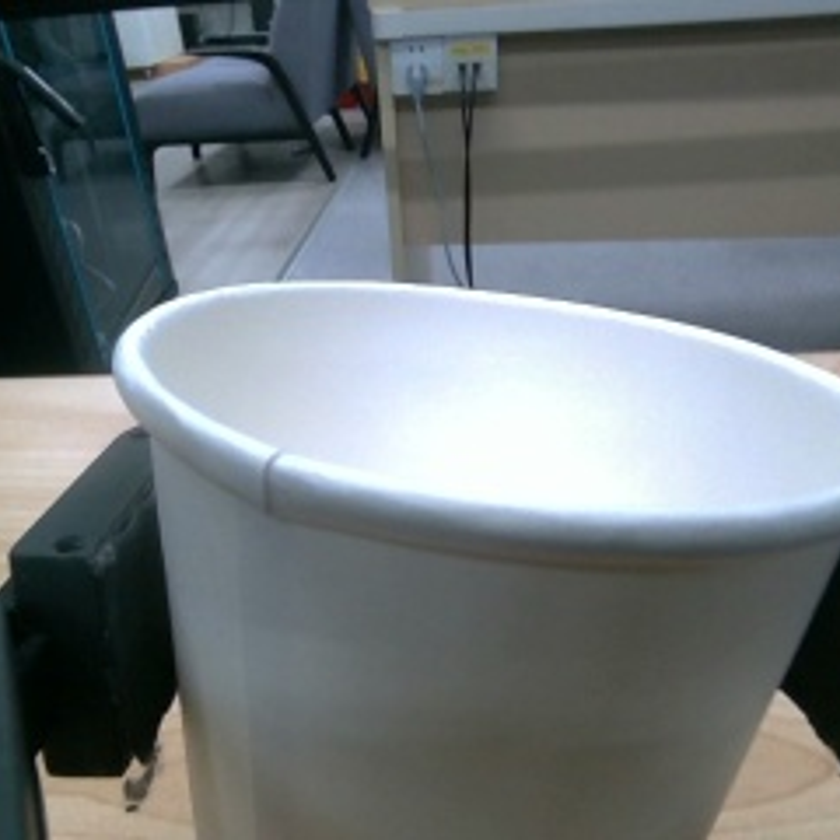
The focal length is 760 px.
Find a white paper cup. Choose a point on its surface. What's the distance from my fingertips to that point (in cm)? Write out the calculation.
Where the fingertips would meet: at (460, 463), depth ≈ 11.2 cm
White paper cup: at (470, 589), depth ≈ 5.1 cm
Forward = object depth − fingertip depth = 5.1 − 11.2 = -6.1 cm
Right of the fingertips ≈ -0.4 cm
Down from the fingertips ≈ 0.5 cm
Straight-line distance = √(forward² + right² + down²) = √((-6.1)² + (-0.4)² + 0.5²) = 6.1 cm
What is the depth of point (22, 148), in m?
1.260
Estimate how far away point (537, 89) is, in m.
1.238
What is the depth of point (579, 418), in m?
0.106
